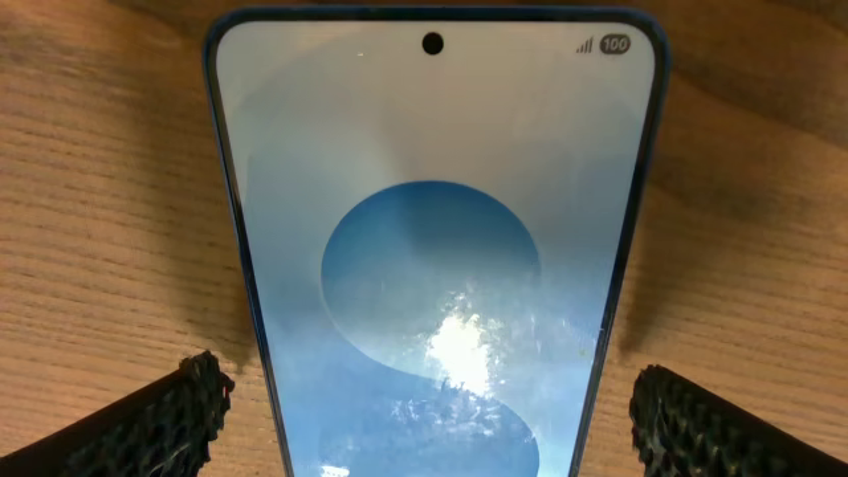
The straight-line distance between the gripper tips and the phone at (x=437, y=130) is 56 mm.
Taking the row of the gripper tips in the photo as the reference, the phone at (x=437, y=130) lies above it.
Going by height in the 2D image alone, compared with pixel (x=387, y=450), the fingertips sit higher.
